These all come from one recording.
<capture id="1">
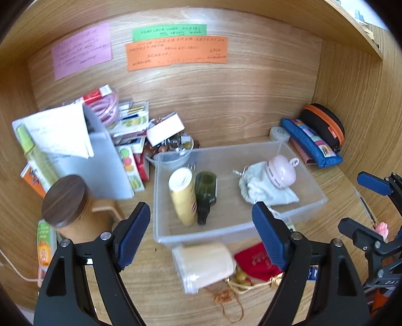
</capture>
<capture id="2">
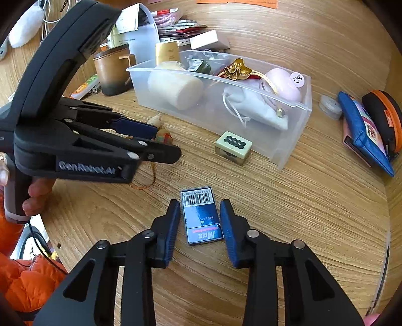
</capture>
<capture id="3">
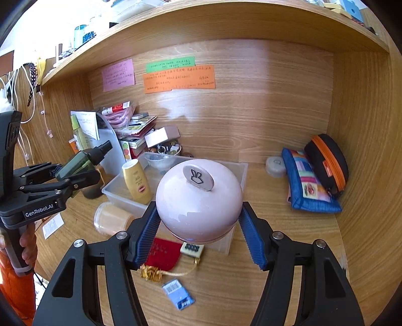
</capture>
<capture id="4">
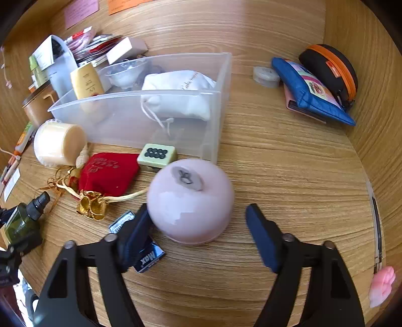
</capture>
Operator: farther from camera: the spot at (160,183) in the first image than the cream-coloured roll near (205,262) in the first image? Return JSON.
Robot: {"value": true}
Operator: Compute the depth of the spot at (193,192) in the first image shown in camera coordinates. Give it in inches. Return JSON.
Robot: {"value_in": 8.0}
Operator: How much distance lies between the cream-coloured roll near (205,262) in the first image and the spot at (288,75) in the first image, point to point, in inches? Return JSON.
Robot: {"value_in": 17.9}
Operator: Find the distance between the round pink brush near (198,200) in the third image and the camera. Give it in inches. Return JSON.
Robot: {"value_in": 3.5}
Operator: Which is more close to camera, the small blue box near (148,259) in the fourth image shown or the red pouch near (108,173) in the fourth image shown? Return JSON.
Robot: {"value": "small blue box"}
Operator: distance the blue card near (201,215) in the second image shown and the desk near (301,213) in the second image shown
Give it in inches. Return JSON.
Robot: {"value_in": 3.8}
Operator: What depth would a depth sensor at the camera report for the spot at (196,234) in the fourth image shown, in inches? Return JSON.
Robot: {"value_in": 3.3}
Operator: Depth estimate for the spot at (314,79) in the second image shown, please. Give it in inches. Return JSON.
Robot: {"value_in": 9.6}
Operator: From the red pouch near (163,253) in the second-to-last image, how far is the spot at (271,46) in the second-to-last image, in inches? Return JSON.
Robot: {"value_in": 18.5}
